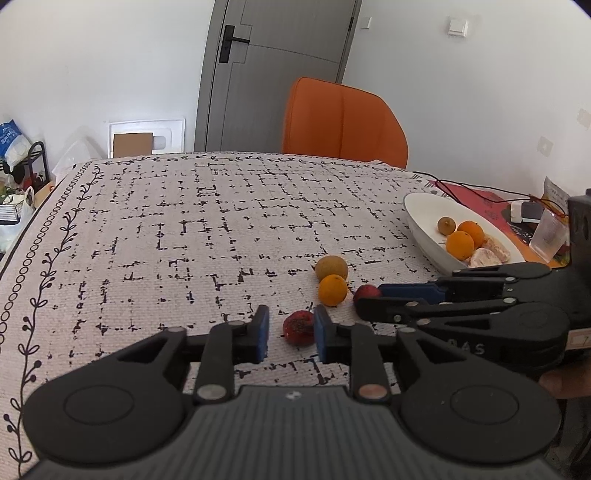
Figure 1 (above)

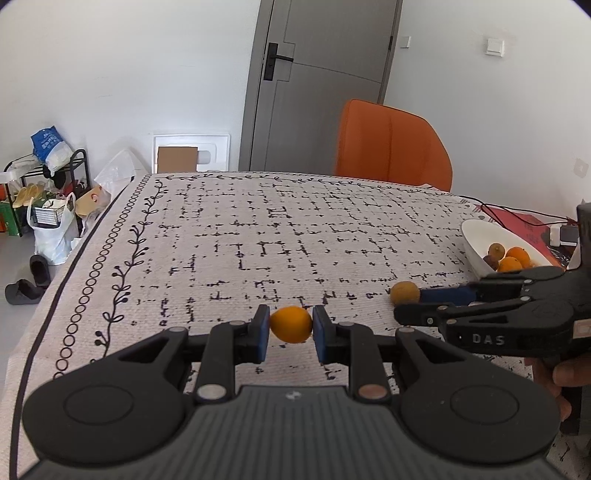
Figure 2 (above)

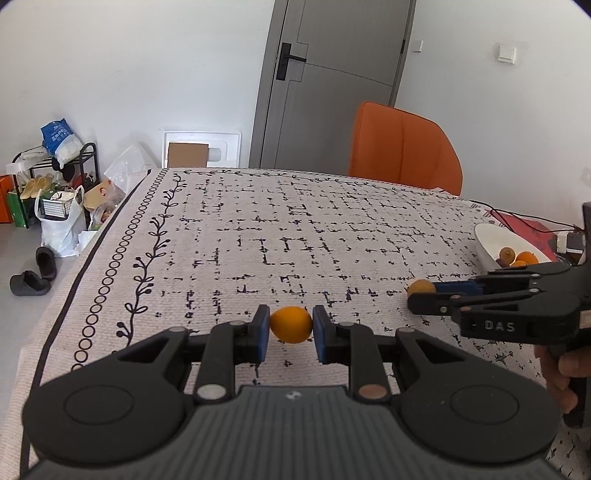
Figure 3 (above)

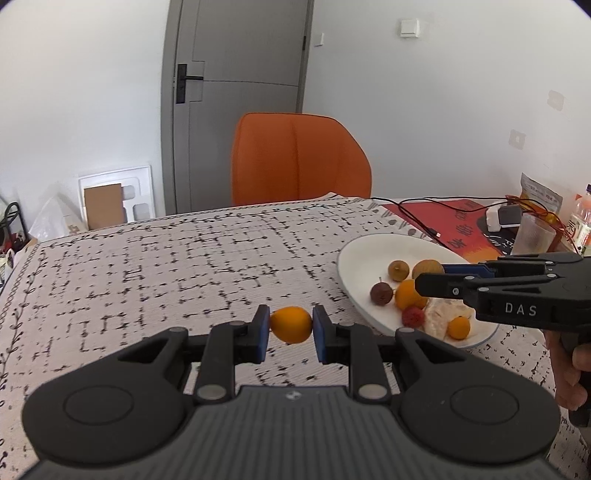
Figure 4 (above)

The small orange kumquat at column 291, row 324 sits 13 cm from the camera.
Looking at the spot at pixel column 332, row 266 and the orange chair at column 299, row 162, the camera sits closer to the spot at pixel column 332, row 266.
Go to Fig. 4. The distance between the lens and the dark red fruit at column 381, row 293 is 28 cm.
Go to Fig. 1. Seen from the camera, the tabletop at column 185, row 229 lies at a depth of 25 cm.
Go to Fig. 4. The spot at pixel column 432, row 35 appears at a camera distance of 72 cm.
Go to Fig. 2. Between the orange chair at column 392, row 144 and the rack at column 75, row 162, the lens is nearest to the orange chair.
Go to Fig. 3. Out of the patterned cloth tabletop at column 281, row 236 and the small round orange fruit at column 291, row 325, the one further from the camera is the patterned cloth tabletop.
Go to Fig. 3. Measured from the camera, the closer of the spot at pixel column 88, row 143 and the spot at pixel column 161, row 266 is the spot at pixel column 161, row 266.
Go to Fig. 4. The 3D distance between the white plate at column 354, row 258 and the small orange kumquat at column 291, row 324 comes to 20 cm.
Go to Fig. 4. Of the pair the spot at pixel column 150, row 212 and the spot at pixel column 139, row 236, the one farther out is the spot at pixel column 150, row 212.
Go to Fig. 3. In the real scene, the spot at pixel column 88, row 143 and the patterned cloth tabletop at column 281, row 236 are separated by 159 cm, point to point.
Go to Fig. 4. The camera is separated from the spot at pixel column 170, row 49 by 109 cm.
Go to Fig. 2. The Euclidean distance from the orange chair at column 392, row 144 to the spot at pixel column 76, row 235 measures 158 cm.
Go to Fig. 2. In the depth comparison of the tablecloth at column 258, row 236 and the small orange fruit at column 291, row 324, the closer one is the small orange fruit.
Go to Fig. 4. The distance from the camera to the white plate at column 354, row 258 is 32 cm.
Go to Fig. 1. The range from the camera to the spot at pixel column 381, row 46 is 117 cm.
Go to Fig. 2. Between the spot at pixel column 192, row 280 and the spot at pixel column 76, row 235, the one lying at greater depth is the spot at pixel column 76, row 235.
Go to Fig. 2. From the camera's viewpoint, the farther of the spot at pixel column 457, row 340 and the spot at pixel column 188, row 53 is the spot at pixel column 188, row 53.
